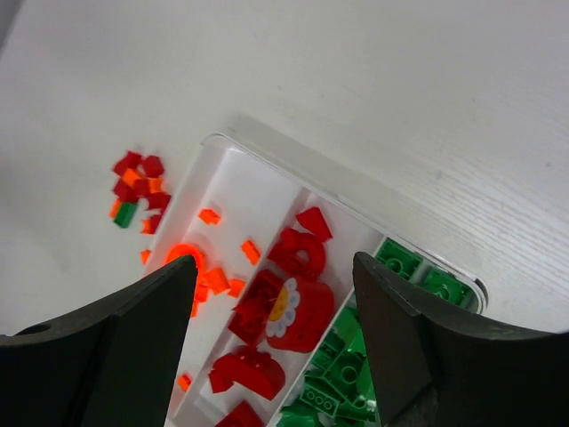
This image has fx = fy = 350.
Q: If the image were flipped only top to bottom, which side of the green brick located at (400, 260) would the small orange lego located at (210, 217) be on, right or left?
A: left
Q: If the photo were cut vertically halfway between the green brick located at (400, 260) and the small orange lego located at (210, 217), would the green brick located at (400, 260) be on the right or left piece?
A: right
